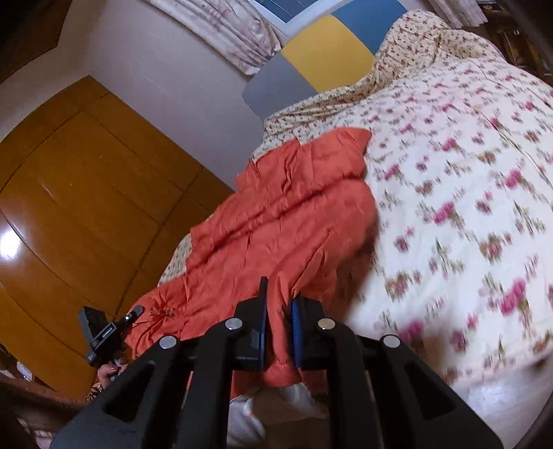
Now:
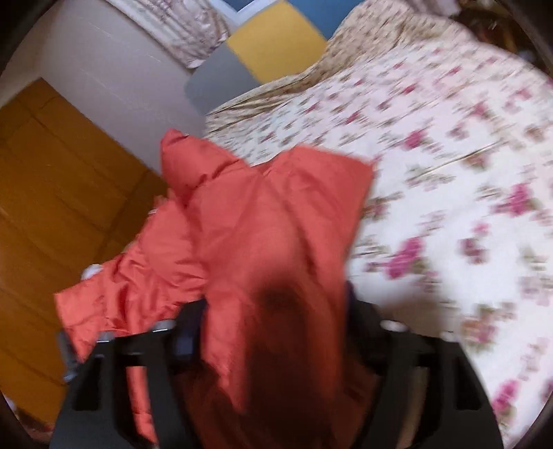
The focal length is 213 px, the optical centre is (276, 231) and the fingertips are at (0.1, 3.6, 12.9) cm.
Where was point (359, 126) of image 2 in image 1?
[411, 135]
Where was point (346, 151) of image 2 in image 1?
[403, 153]
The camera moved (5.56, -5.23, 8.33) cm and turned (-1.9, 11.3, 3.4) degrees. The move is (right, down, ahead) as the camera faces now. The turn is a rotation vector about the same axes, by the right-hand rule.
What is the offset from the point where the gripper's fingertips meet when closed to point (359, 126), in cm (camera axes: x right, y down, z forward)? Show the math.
In image 1: (411, 135)
Lens distortion: too large to triangulate
Depth by eye ≈ 23.0 cm
Right of the camera ≈ 10.5 cm
Down from the camera ≈ -13.2 cm
From the fingertips = (right, down, depth) − fingertips = (10.5, -13.2, 23.0) − (0.1, 3.6, 12.9) = (10.4, -16.8, 10.1) cm
If I closed now, would that point be between the fingertips? no
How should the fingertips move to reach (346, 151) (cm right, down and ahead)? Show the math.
In image 1: (403, 153)
Lens distortion: too large to triangulate
Depth by eye ≈ 22.0 cm
Right of the camera ≈ 7.9 cm
Down from the camera ≈ -9.1 cm
From the fingertips = (right, down, depth) − fingertips = (7.9, -9.1, 22.0) − (0.1, 3.6, 12.9) = (7.8, -12.7, 9.1) cm
If I closed now, would that point be between the fingertips? no
